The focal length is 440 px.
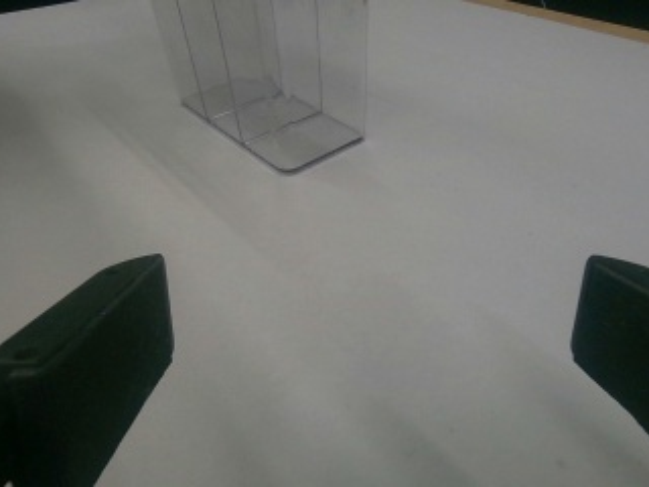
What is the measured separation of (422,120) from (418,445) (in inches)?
7.82

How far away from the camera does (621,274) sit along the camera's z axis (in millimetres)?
76

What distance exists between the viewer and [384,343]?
153 mm

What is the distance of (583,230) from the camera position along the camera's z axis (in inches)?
7.58

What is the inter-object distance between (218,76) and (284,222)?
0.095m

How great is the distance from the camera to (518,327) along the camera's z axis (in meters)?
0.156

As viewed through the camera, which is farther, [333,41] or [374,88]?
[374,88]

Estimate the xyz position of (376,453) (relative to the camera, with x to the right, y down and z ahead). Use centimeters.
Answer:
(1.5, 6.0, 12.6)

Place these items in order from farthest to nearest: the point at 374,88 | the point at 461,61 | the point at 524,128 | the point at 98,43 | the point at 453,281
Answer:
1. the point at 98,43
2. the point at 461,61
3. the point at 374,88
4. the point at 524,128
5. the point at 453,281

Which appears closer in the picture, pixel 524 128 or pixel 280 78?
pixel 280 78

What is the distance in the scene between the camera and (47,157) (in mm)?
254

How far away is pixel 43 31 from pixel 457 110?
0.410m

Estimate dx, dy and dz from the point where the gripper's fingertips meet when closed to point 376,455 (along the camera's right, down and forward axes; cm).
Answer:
(0.6, 5.4, 1.3)

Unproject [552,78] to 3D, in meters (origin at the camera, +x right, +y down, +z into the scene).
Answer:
(0.161, -0.117, 0.309)

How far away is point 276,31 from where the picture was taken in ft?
0.646

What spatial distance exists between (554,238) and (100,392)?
184mm

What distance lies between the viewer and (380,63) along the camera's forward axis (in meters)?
0.339

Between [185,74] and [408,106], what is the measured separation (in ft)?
0.464

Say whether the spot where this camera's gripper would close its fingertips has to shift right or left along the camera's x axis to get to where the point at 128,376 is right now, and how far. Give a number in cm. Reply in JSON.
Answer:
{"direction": "left", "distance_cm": 4.0}

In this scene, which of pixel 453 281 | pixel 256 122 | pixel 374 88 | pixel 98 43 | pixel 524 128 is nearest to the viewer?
pixel 453 281

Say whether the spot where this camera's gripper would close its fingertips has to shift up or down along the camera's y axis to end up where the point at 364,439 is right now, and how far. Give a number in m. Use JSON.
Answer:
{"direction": "down", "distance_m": 0.051}

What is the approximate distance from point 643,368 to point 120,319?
0.083m

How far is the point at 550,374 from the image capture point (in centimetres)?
14.2

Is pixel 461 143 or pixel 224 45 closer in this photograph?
pixel 224 45

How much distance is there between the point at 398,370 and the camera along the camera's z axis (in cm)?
14.5

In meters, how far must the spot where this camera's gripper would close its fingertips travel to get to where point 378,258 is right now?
0.072

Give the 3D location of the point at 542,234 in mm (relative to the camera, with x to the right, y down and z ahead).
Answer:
(95, -4, 191)
